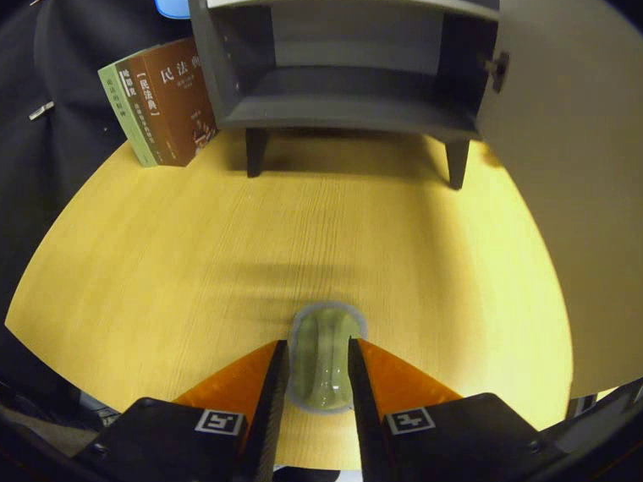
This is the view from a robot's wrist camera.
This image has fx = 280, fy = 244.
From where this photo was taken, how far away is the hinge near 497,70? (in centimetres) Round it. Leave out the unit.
19

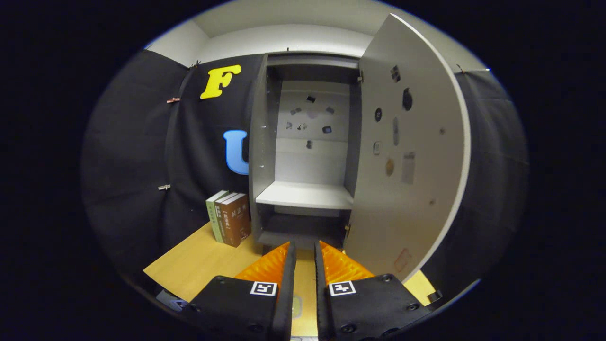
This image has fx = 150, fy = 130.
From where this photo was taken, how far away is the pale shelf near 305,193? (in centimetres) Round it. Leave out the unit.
58

